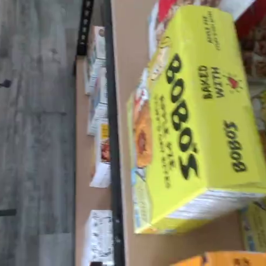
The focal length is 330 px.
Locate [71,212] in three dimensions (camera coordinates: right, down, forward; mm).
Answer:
(-195, 252, 1049)

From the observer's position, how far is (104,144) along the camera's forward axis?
86.4cm

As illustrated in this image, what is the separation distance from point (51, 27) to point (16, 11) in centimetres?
15.8

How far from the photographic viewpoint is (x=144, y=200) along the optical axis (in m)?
0.306

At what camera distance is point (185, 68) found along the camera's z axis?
0.249m

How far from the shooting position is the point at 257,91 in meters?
0.369

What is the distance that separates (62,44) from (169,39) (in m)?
1.161

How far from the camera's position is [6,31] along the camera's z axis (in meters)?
1.340

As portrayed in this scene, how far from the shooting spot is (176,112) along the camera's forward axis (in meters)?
0.253

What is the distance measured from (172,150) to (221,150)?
0.048 metres

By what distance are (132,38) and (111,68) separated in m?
0.053

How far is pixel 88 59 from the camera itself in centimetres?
115.4

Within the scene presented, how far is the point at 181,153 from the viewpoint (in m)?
0.239

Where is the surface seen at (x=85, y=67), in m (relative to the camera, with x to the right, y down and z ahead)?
(-0.171, -0.237, 1.211)

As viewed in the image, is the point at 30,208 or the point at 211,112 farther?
the point at 30,208

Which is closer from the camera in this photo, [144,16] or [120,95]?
[120,95]

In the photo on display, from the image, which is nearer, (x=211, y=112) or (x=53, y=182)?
(x=211, y=112)
